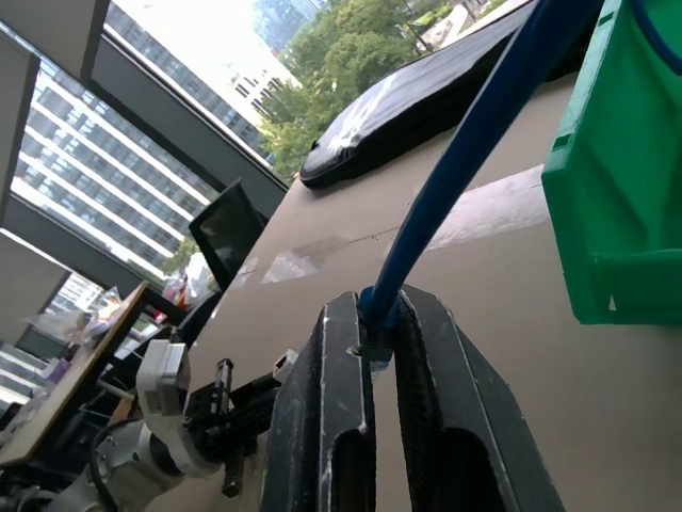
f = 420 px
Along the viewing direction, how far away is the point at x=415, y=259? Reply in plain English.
In this image, the depth of the point at x=415, y=259 is roughly 74 millimetres.
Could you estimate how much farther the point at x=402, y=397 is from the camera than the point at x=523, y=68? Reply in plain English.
Along the optical axis, the point at x=402, y=397 is offset behind the point at x=523, y=68 by 20 millimetres.
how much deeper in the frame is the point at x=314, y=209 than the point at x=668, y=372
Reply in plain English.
The depth gap between the point at x=668, y=372 and the farther point at x=314, y=209 is 456 millimetres.
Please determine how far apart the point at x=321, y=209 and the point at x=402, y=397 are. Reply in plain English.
distance from the point at x=321, y=209 to the point at x=402, y=397 is roughly 529 millimetres
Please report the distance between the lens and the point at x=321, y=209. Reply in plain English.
The range from the camera to the point at x=321, y=209 is 597 millimetres.
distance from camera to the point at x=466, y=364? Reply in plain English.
Along the camera's viewing axis, the point at x=466, y=364 is 69 millimetres out.
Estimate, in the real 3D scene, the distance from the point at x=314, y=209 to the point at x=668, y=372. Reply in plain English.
The point at x=314, y=209 and the point at x=668, y=372 are 496 millimetres apart.
